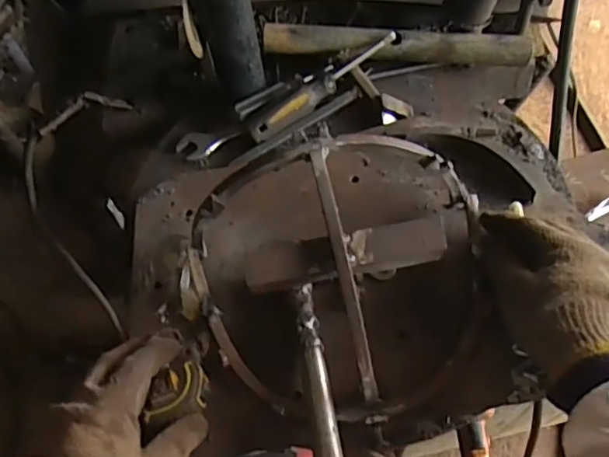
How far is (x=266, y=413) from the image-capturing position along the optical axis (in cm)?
43.7

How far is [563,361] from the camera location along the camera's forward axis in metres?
0.392

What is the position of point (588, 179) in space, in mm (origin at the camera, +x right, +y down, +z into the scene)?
(423, -74, 879)

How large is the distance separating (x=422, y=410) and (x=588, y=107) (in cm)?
131.6

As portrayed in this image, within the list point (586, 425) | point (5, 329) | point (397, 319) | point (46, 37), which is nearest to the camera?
point (586, 425)

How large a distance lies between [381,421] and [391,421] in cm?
1.6

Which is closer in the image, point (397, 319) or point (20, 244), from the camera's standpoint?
point (397, 319)

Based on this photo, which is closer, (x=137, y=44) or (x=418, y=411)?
(x=418, y=411)

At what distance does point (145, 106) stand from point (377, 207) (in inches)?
12.46

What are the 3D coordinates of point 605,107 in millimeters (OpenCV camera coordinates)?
(770, -309, 1507)

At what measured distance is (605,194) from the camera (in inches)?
34.06

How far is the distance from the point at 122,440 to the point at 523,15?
23.22 inches

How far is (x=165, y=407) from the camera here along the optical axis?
1.419 feet

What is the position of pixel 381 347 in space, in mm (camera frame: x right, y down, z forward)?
(63, 99, 487)

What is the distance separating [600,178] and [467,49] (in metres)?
0.388

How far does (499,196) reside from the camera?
0.530m

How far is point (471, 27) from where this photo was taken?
631 millimetres

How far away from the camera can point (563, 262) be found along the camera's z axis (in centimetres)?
41.6

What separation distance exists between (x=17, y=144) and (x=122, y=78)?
85.3 centimetres

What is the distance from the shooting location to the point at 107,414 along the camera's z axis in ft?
1.275

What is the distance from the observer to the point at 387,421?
437 mm

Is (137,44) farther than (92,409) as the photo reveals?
Yes

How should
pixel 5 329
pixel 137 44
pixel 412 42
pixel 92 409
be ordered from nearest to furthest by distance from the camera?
pixel 92 409, pixel 412 42, pixel 137 44, pixel 5 329
